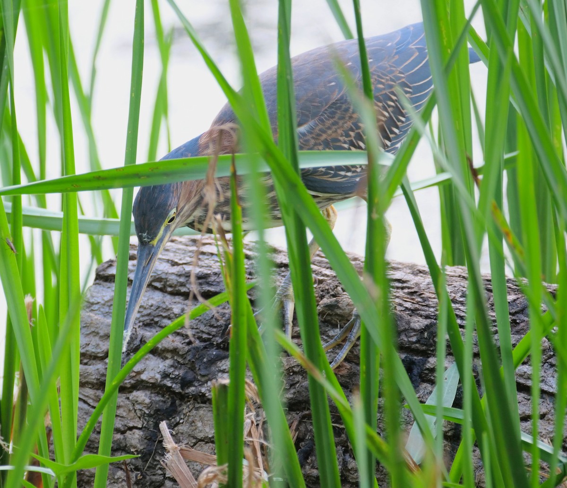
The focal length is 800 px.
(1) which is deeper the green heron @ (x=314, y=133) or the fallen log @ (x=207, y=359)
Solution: The green heron.
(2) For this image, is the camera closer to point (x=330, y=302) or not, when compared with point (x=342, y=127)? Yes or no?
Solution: Yes.
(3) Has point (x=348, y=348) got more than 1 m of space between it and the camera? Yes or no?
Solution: No.
